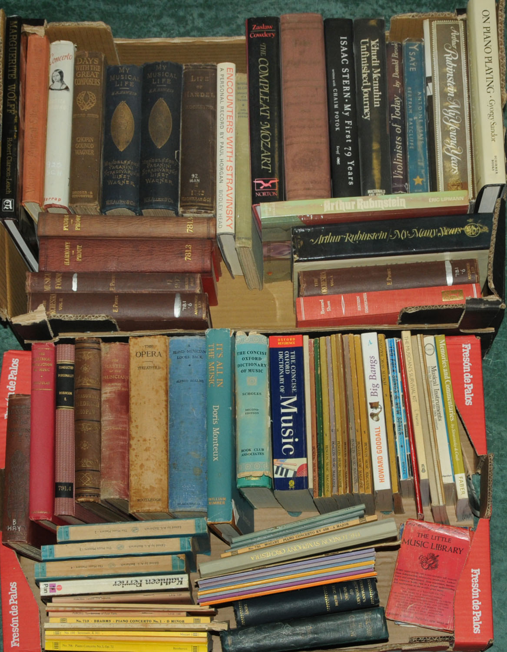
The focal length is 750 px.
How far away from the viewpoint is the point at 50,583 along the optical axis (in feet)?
4.22

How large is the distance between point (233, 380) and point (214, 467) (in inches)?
6.5

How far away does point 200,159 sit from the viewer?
152cm

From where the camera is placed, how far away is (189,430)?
134 cm

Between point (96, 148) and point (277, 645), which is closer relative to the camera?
point (277, 645)

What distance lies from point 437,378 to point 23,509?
78 cm

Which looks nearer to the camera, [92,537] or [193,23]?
[92,537]

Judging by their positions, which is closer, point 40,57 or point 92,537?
point 92,537

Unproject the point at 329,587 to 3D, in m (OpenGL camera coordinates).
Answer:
(0.13, -0.44, -1.28)

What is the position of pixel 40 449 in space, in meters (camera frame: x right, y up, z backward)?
(-0.38, -0.22, -1.35)

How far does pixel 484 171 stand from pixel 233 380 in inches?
23.9

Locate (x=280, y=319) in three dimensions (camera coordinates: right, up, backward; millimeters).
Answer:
(58, 14, -1655)

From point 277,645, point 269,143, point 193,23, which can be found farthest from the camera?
point 193,23

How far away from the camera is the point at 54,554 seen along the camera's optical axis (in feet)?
4.21

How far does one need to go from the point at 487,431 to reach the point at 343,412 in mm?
412

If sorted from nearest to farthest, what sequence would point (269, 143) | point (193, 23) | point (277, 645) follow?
point (277, 645) → point (269, 143) → point (193, 23)

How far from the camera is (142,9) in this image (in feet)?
6.09

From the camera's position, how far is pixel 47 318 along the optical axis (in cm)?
140

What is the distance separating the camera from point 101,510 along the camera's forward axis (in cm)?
139

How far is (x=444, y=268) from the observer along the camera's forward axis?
1.44m

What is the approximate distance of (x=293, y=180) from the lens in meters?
1.46

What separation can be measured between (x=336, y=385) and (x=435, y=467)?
22 centimetres

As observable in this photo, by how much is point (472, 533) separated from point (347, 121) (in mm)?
819
